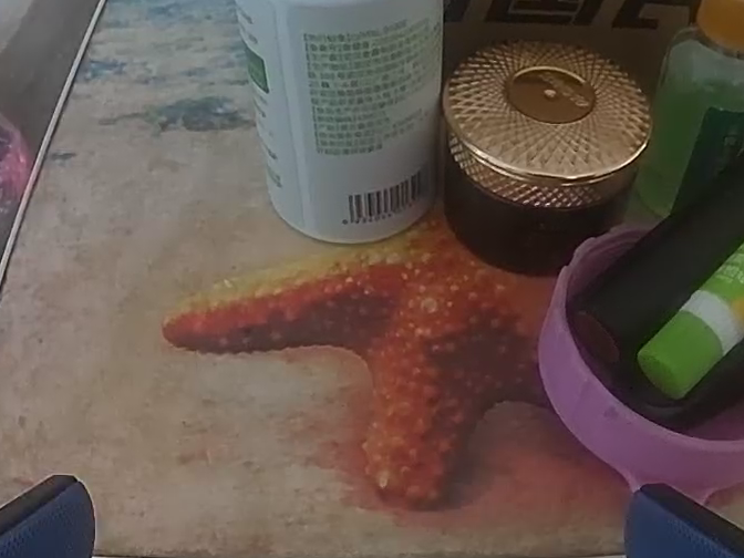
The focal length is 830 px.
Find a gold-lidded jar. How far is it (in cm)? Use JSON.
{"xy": [550, 125], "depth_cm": 20.3}
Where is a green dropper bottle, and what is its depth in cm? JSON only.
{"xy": [716, 81], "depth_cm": 20.1}
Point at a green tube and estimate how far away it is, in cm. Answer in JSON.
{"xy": [722, 310], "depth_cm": 17.2}
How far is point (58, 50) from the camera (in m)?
1.051
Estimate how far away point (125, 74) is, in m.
0.293
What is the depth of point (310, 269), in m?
0.234
